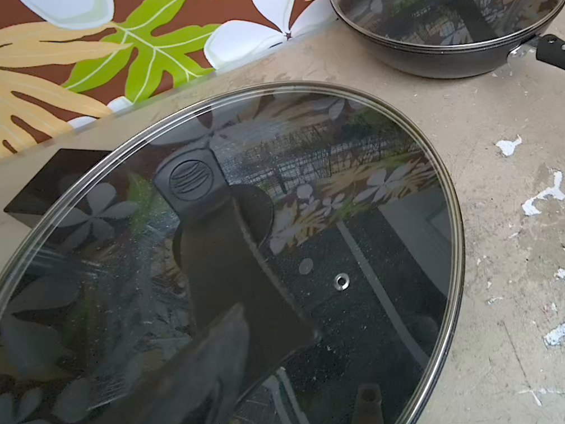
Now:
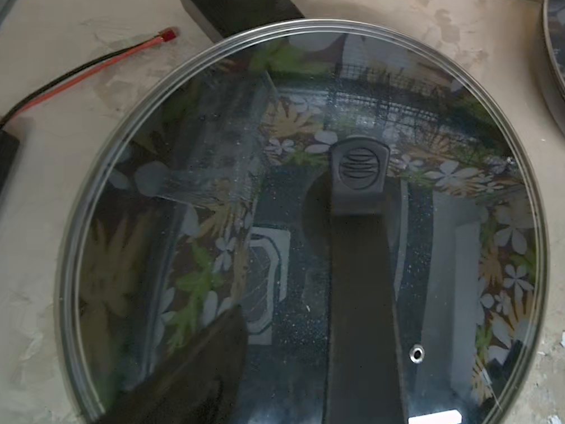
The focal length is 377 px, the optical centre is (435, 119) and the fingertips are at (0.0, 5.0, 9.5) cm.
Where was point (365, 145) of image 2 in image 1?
[187, 158]
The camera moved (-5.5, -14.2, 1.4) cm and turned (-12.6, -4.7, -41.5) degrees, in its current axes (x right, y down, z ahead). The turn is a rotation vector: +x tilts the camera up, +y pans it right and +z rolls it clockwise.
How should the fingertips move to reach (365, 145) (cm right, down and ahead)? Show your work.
In image 1: (187, 158)
Lens distortion: small
Without the rotation = (187, 158) rotated by (12.6, 4.7, 41.5) degrees = (281, -83)
Shift in y = -83 - 145 = -228 px
Pixels from centre = -83 - 119 = -202 px
Depth = (focal length · move down - pixels from centre · move ahead) / shift = (377 · (-14.2) - (-202) · 1.4) / (-228) = (-5353.4 - (-282.8)) / (-228) = -5070.6 / (-228) = 22.2 cm
Right of the camera = (x - centre x) · depth / focal length = (365 - 435) · 22.2 / 377 = -4.1 cm
Down from the camera = (y - centre y) · depth / focal length = (145 - 119) · 22.2 / 377 = 1.5 cm
Offset = (right, down, depth) - fingertips = (-4.1, 1.5, 22.2) - (0.0, 5.0, 9.5) = (-4.1, -3.5, 12.7) cm
Between the fingers? no
